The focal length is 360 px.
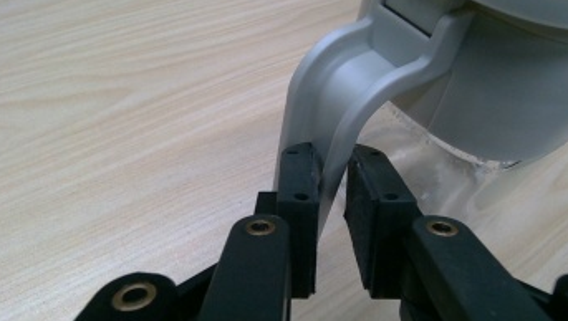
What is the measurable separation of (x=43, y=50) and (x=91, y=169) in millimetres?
104

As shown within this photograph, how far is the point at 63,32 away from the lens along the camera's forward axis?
0.237 m

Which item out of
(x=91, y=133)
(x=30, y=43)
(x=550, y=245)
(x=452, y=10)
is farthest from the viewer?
(x=30, y=43)

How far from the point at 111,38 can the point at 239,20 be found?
0.084 metres

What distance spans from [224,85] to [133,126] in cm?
5.6

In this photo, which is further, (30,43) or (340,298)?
(30,43)

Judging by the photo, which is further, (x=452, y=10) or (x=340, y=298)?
(x=340, y=298)

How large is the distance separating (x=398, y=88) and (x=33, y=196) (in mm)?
158

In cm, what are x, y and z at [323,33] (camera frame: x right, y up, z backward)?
(2.9, 9.0, -25.7)

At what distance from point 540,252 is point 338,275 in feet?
0.309

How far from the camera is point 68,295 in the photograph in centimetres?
13.2

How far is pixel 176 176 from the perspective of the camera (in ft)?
0.555

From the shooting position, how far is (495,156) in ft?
0.277

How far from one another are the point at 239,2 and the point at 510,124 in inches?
9.60

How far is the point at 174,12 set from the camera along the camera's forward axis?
0.262 m

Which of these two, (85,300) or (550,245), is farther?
(550,245)

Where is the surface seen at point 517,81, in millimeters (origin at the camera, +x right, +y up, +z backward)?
(47, 16, -70)

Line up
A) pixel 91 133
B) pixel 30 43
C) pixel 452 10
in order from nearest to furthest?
1. pixel 452 10
2. pixel 91 133
3. pixel 30 43

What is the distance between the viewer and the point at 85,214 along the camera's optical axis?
15.4 centimetres

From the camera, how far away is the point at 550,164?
0.615 feet

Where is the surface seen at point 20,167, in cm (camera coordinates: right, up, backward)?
(-11.8, -0.3, -16.7)

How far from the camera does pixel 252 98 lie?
0.207 m

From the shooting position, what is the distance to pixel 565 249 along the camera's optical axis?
0.505 feet
